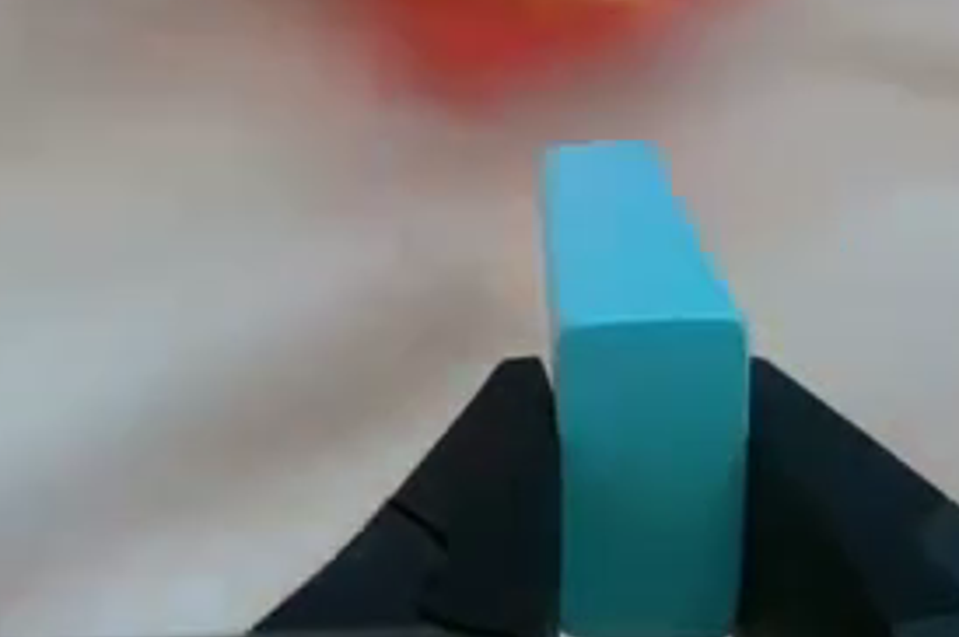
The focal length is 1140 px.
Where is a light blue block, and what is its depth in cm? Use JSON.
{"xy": [649, 327], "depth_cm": 8.6}
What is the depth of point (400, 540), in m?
0.070
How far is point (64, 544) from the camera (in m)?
0.217
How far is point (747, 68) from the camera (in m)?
0.340
